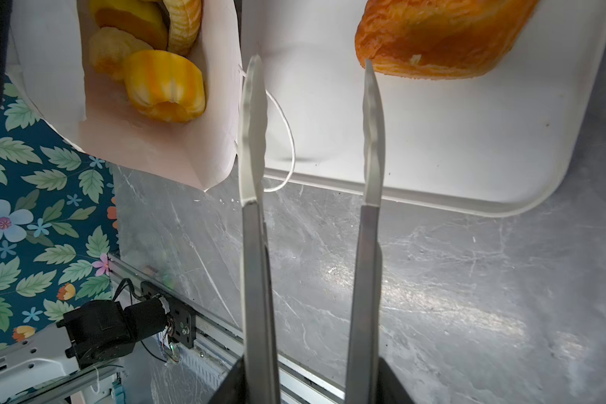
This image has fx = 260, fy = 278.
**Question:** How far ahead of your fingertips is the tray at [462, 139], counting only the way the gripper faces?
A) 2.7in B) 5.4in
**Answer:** B) 5.4in

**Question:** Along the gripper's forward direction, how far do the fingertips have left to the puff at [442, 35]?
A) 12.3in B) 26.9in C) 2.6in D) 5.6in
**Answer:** D) 5.6in

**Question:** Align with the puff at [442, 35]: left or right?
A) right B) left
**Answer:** A) right

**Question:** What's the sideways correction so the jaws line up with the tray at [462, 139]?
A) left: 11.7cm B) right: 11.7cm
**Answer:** B) right: 11.7cm

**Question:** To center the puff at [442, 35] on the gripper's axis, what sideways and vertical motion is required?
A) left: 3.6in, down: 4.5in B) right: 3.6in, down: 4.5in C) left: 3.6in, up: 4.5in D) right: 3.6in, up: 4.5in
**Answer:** D) right: 3.6in, up: 4.5in

